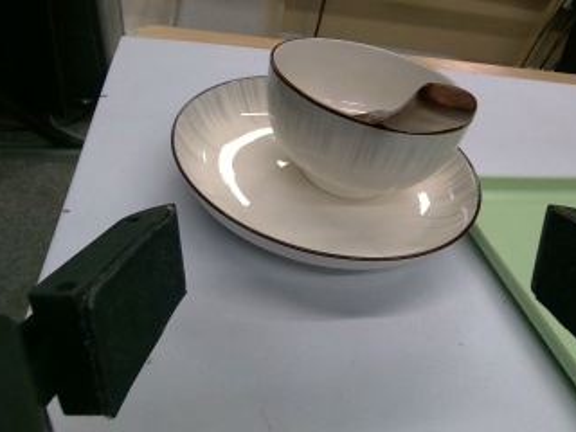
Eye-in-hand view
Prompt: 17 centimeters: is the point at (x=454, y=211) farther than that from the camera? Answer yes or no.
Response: yes

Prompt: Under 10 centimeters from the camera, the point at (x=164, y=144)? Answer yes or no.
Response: no

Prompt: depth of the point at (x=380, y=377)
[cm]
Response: around 16.5 centimeters

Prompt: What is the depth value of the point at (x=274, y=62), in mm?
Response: around 200 millimeters

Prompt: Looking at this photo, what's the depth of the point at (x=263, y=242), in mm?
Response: around 172 millimeters

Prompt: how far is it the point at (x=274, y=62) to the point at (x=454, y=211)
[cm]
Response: around 12.9 centimeters

